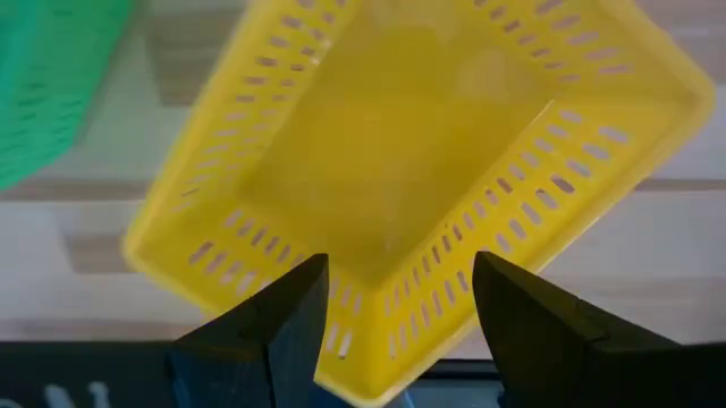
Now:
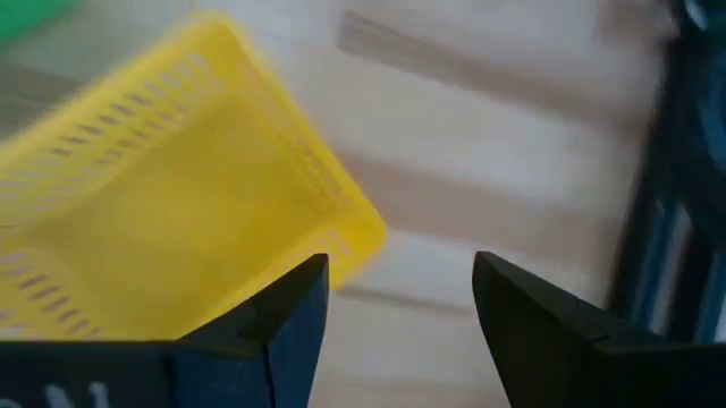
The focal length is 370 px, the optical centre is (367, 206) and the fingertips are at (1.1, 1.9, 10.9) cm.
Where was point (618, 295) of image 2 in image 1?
out of view
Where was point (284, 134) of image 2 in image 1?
out of view
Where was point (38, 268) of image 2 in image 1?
[254, 218]
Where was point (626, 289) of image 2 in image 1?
out of view
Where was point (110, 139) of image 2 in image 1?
[283, 67]
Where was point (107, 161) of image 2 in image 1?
[284, 96]
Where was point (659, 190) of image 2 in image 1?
out of view
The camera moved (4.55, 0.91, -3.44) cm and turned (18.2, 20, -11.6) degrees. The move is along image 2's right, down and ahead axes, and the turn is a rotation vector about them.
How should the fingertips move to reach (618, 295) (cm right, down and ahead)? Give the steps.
Match in image 1: out of view, so can't triangulate
Estimated depth ~ 24.6 cm
Right of the camera ~ 17.0 cm
Down from the camera ~ 6.0 cm
Offset = (right, down, depth) - fingertips = (17.0, 6.0, 24.6) - (1.1, 1.9, 10.9) = (15.9, 4.1, 13.7) cm
Between the fingers? no
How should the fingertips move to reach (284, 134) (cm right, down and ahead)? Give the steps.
Match in image 1: out of view, so can't triangulate
Estimated depth ~ 19.7 cm
Right of the camera = (x - centre x) * depth / focal length = (284 - 367) * 19.7 / 370 = -4.4 cm
Down from the camera = (y - centre y) * depth / focal length = (134 - 206) * 19.7 / 370 = -3.8 cm
Offset = (right, down, depth) - fingertips = (-4.4, -3.8, 19.7) - (1.1, 1.9, 10.9) = (-5.5, -5.7, 8.8) cm
Between the fingers? no
